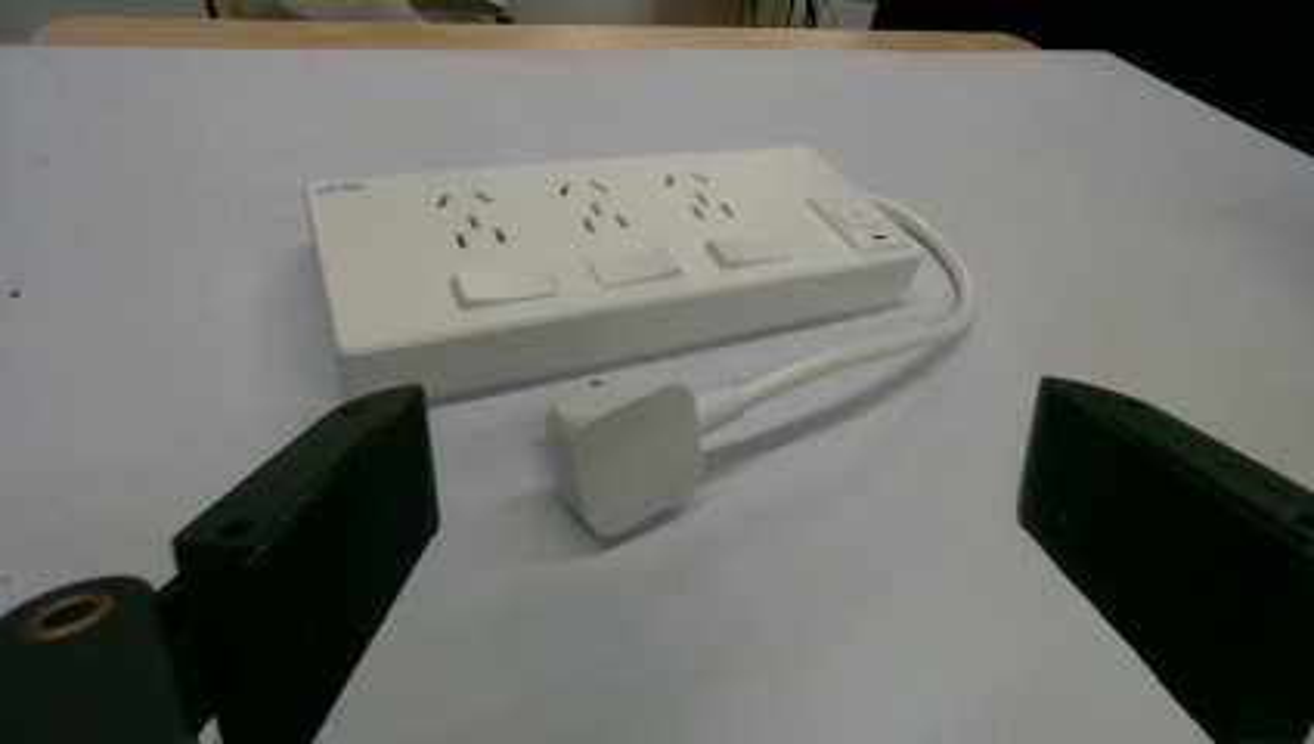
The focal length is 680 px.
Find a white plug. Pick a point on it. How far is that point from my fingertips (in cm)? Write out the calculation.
Where the fingertips would meet: pixel (714, 417), depth ≈ 11.4 cm
White plug: pixel (621, 429), depth ≈ 16.2 cm
Forward = object depth − fingertip depth = 16.2 − 11.4 = 4.8 cm
Right of the fingertips ≈ -1.8 cm
Down from the fingertips ≈ 0.6 cm
Straight-line distance = √(forward² + right² + down²) = √(4.8² + (-1.8)² + 0.6²) = 5.2 cm
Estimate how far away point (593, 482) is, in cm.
16.2
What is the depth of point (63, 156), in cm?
25.0
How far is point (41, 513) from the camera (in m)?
0.157
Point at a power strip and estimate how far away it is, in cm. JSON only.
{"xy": [519, 274], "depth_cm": 20.6}
